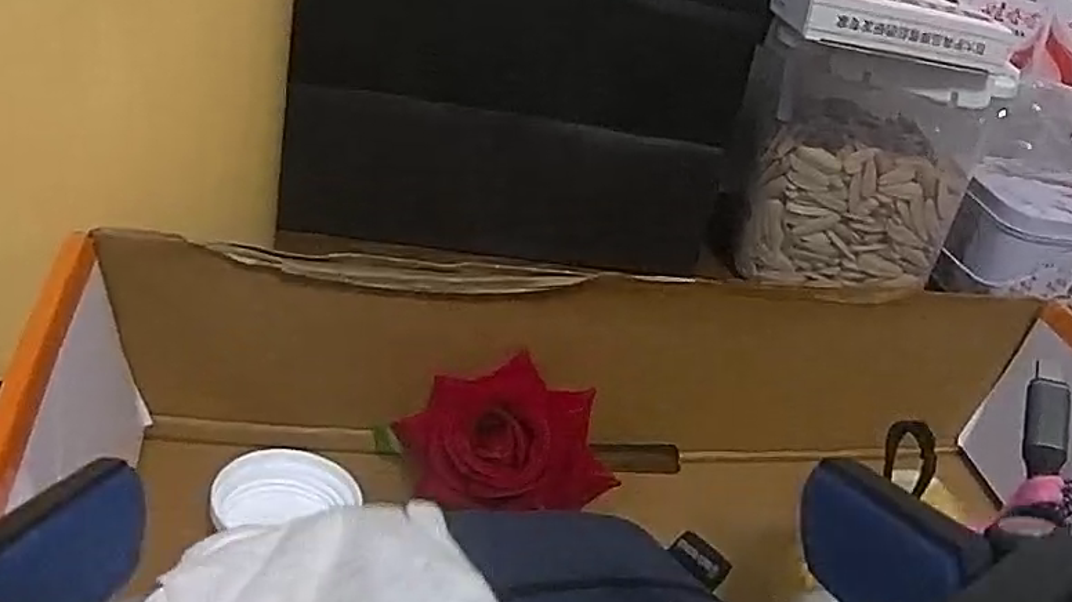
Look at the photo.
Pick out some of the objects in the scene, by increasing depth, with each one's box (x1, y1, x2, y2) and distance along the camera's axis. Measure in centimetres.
1. red rose: [392, 351, 616, 511]; 28.7 cm
2. clear plastic jar: [734, 23, 1015, 291]; 43.6 cm

